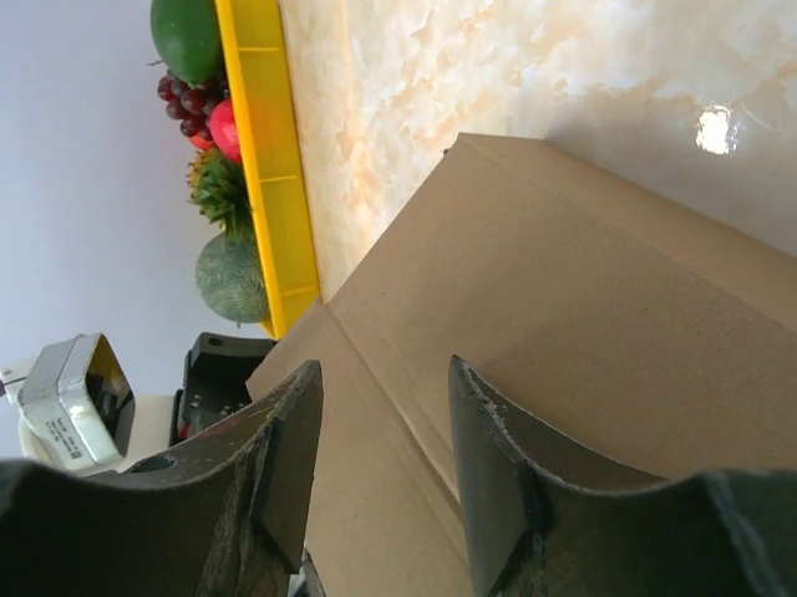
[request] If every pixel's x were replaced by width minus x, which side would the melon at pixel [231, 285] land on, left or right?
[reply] Right.
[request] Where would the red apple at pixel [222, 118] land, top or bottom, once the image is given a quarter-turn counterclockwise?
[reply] Bottom.
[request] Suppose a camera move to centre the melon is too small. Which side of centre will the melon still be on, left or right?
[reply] Left.
